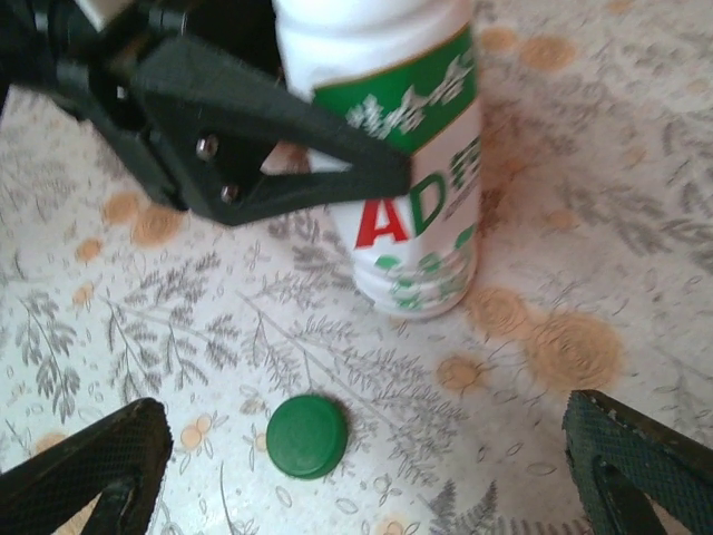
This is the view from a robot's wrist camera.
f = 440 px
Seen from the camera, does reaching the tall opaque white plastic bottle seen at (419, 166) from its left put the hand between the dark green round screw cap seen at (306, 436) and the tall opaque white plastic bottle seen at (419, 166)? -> yes
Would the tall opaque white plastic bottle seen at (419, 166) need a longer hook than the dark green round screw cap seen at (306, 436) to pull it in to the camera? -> no
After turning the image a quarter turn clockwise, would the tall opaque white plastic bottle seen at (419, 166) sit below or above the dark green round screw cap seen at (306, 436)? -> below
